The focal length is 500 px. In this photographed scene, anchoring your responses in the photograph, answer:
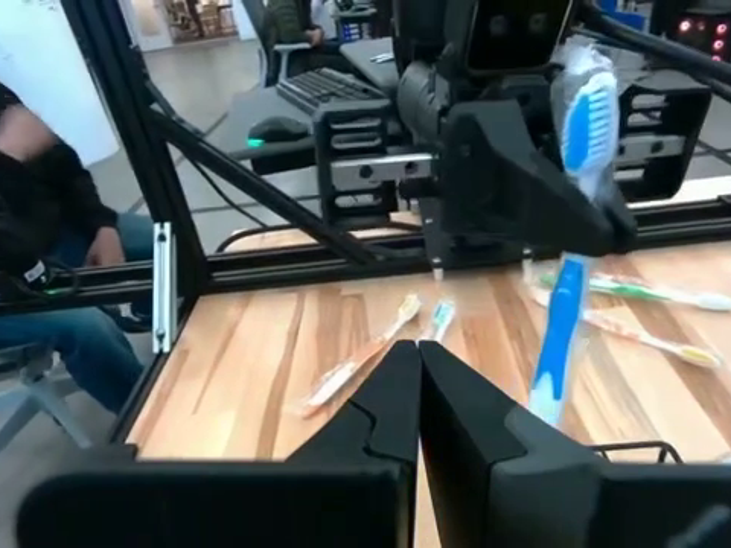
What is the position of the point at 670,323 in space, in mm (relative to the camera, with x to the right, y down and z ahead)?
(302, 49, 481)

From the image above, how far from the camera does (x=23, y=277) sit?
639mm

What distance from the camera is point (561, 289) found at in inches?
7.29

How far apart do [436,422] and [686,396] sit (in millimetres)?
419

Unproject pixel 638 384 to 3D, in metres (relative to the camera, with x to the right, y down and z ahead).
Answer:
(0.237, 0.096, 0.422)

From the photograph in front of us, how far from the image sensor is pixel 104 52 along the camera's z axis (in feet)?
1.582

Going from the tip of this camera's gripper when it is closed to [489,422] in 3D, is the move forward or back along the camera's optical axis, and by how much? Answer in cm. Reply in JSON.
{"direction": "back", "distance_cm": 4.2}

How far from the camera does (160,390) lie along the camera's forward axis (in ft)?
1.629

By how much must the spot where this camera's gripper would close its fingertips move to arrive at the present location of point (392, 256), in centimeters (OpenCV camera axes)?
(2.2, -4.1, 50.8)

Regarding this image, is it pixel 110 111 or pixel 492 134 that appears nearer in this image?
pixel 492 134

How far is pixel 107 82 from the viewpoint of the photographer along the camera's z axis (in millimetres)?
497

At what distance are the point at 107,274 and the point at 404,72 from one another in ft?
1.732

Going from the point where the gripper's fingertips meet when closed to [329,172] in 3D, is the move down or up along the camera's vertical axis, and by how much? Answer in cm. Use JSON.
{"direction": "up", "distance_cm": 6.3}

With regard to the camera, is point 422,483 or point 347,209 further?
point 422,483

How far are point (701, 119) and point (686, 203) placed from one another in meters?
0.492

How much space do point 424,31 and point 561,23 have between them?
8.5 cm

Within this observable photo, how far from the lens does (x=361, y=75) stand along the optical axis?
1.104 m

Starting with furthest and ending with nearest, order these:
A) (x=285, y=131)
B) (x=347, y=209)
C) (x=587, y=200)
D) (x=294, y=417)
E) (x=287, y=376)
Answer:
(x=285, y=131) → (x=287, y=376) → (x=294, y=417) → (x=347, y=209) → (x=587, y=200)

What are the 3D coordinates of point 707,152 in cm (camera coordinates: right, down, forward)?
(212.0, -75.1, 301.0)

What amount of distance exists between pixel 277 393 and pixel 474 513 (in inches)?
16.80

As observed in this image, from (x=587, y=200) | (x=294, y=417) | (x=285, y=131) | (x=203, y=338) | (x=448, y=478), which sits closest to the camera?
(x=448, y=478)

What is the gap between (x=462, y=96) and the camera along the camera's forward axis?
22.3 centimetres

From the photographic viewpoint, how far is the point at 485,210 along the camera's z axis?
0.703ft

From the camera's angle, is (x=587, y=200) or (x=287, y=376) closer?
(x=587, y=200)

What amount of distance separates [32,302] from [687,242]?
0.834 metres

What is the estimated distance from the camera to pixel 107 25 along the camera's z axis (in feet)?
1.546

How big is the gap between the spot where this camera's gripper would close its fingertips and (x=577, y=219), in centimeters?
9.1
